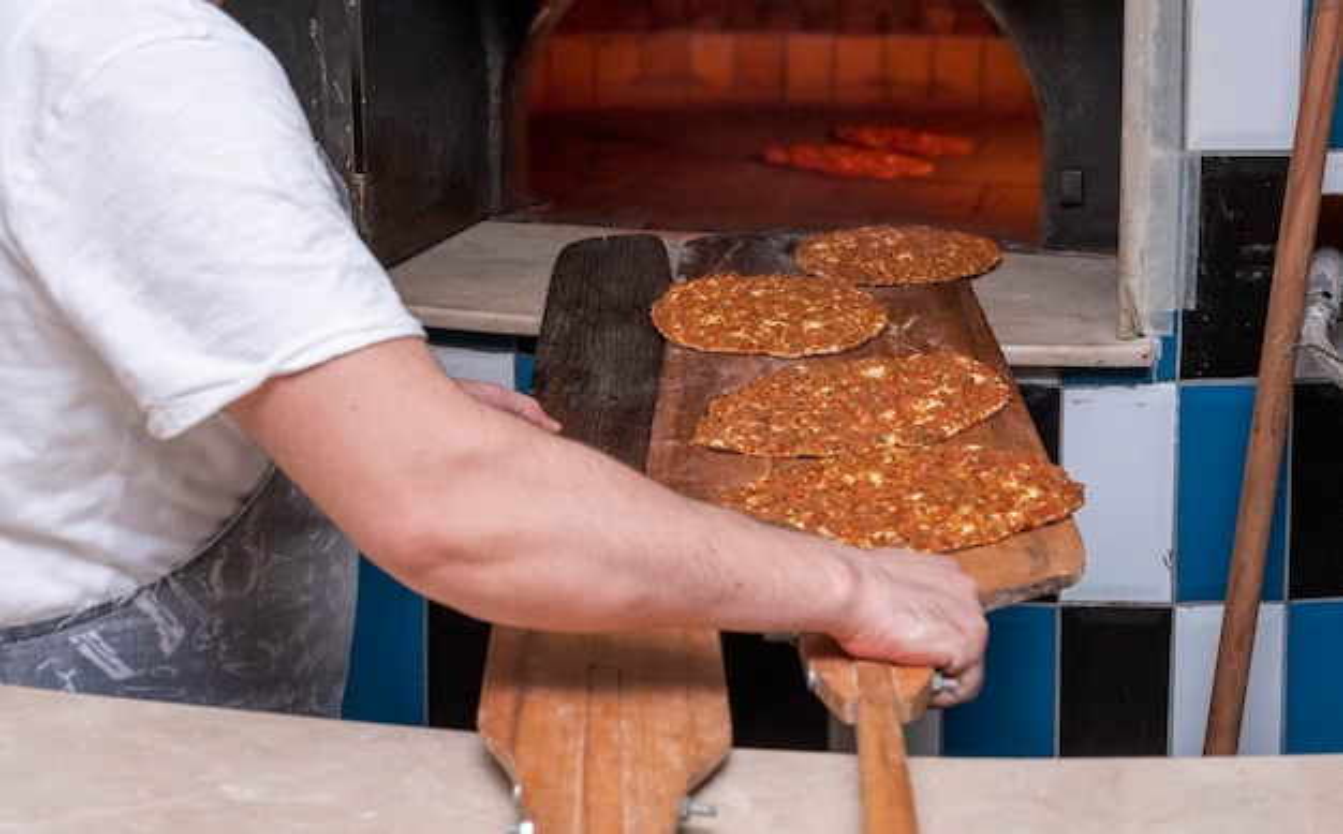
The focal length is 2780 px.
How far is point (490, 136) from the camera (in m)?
3.644
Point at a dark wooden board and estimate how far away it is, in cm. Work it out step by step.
Pixel: (603, 344)
Edge pixels: (599, 449), (608, 239)
Span in the image = sqrt((608 - 599)^2 + (449 - 239)^2) = 210 px
True span: about 20.3 cm
Distance from the camera = focal length * true span / span in the image = 2780 * 20.3 / 210 = 268.7 cm
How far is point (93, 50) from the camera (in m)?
1.779
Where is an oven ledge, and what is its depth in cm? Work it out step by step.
Pixel: (1009, 299)
Edge pixels: (391, 273), (1150, 344)
Span in the image = sqrt((1150 - 391)^2 + (344 - 273)^2) = 762 px
True span: about 87.2 cm
Distance from the camera = focal length * true span / span in the image = 2780 * 87.2 / 762 = 318.1 cm
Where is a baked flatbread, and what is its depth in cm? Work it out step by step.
Pixel: (914, 496)
Edge pixels: (717, 500), (1082, 492)
Span in the image = sqrt((1082 - 717)^2 + (500 - 492)^2) = 365 px
True span: about 29.3 cm
Distance from the camera = focal length * true span / span in the image = 2780 * 29.3 / 365 = 223.2 cm
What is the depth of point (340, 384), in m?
1.751
